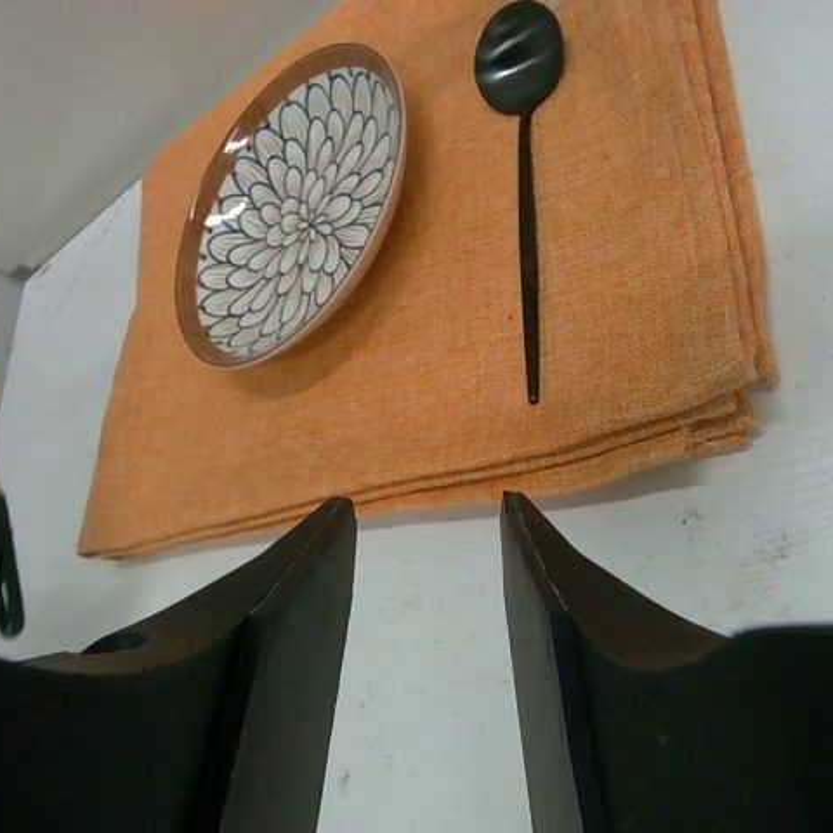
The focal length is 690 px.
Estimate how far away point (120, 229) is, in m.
0.654
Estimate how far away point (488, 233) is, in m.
0.329
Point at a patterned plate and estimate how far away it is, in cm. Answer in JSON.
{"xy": [295, 203], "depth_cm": 43.8}
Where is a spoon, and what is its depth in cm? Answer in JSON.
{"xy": [519, 56], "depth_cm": 32.8}
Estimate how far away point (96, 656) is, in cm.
6.6
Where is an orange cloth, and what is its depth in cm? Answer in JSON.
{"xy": [396, 408], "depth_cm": 33.4}
